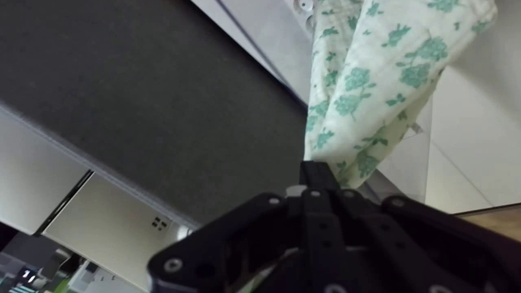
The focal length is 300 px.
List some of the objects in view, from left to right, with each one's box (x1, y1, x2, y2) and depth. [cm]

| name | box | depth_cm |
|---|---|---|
| white cabinet | [0, 106, 88, 235] | 63.9 |
| white cabinet | [43, 174, 186, 290] | 69.4 |

